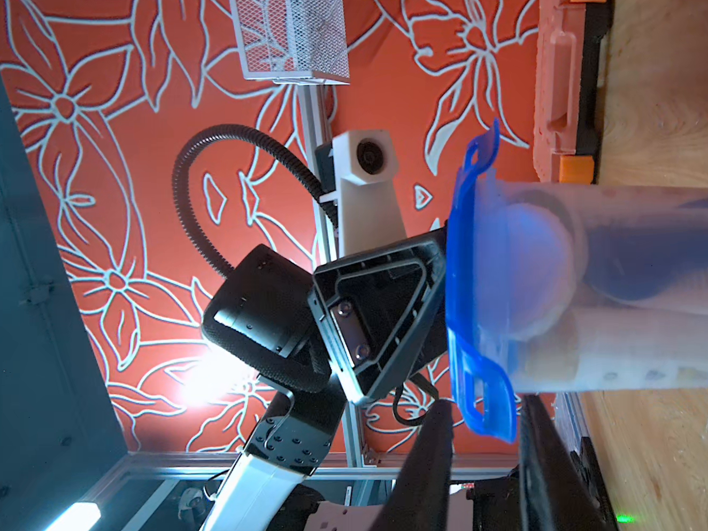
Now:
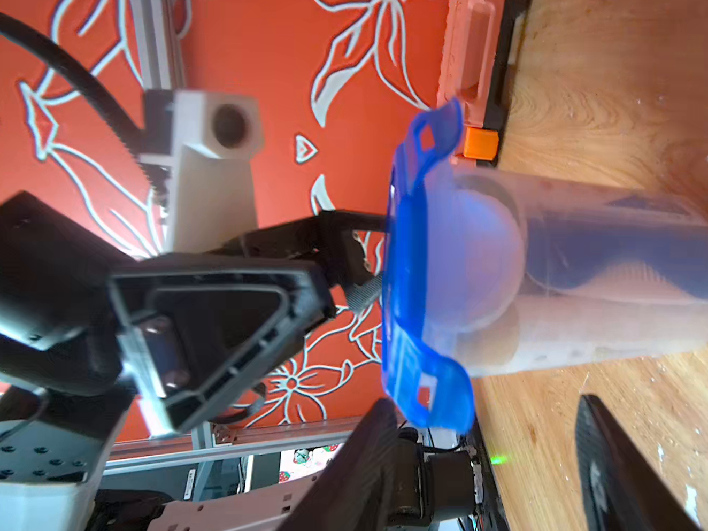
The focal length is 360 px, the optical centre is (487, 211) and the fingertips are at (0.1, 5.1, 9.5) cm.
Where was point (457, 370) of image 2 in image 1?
[503, 378]
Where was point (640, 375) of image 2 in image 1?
out of view
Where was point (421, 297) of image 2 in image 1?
[469, 305]
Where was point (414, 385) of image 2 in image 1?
[471, 391]
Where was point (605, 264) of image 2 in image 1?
[682, 272]
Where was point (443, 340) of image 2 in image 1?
[493, 347]
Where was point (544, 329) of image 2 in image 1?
[607, 342]
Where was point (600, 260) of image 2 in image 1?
[675, 268]
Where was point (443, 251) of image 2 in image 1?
[487, 261]
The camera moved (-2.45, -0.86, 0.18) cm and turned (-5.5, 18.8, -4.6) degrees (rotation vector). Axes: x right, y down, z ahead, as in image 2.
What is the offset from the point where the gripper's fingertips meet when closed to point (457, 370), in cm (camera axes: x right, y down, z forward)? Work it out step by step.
Same point in image 1: (503, 378)
Lens distortion: small
Without the rotation = (503, 378) rotated by (5.5, -18.8, 4.6) degrees = (371, 340)
Disparity in x = 371 - 457 = -86 px
Pixels from centre = 371 - 487 = -116 px
Depth = (focal length · move right - pixels from centre · move ahead) / disparity = (360 · (-2.45) - (-116) · 0.18) / (-86) = (-882 - (-20.88)) / (-86) = -861.12 / (-86) = 10.0 cm
Right of the camera ≈ -0.8 cm
Down from the camera ≈ 4.1 cm
Offset = (right, down, depth) - fingertips = (-0.8, 4.1, 10.0) - (0.1, 5.1, 9.5) = (-0.9, -1.0, 0.5) cm
Between the fingers? maybe
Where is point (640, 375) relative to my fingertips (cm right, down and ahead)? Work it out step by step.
Same point in image 1: out of view, so can't triangulate
Depth ≈ 20.9 cm
Right of the camera ≈ 8.9 cm
Down from the camera ≈ 8.9 cm
Offset = (right, down, depth) - fingertips = (8.9, 8.9, 20.9) - (0.1, 5.1, 9.5) = (8.8, 3.8, 11.4) cm
Between the fingers? no
